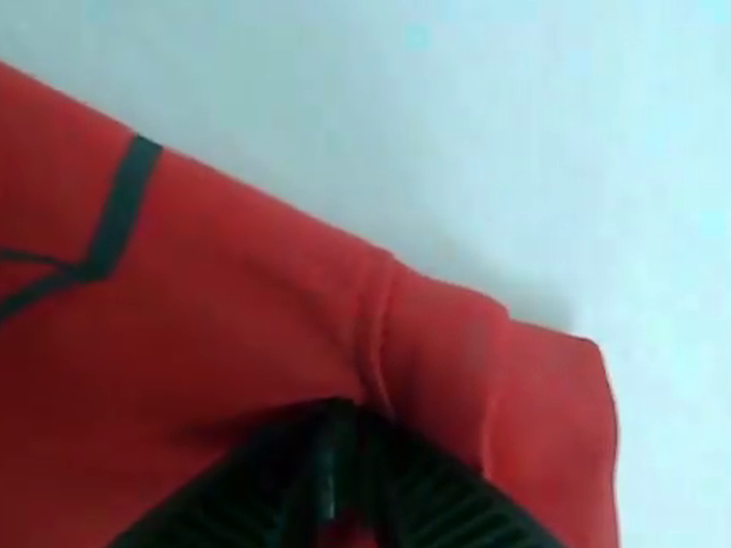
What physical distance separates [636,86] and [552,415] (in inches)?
2.23

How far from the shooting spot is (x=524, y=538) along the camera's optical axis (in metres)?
0.095

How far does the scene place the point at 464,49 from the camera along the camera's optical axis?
12.1 cm

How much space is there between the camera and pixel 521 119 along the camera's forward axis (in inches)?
4.87

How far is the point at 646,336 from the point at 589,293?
0.014 meters

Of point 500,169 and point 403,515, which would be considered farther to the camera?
point 500,169

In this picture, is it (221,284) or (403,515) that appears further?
(221,284)

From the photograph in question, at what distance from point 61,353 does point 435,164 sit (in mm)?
67

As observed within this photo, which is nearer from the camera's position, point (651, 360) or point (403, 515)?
point (403, 515)

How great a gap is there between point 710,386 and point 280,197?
85 millimetres

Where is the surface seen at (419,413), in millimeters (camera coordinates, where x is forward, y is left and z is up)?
(126, -9, -24)

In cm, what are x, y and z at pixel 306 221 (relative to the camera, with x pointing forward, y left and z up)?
(12.4, 1.0, 0.9)

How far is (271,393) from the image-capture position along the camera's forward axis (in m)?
0.127

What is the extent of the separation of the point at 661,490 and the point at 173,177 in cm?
10.6

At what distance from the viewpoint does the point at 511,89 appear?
0.122 m

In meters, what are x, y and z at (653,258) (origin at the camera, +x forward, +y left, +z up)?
(0.130, -0.050, 0.003)

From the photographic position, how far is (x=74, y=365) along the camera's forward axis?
121 millimetres

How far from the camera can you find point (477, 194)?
12.6cm

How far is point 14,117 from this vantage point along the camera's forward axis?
0.375 ft

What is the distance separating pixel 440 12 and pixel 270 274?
4.9 centimetres

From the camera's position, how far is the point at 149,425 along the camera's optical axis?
12.6 cm
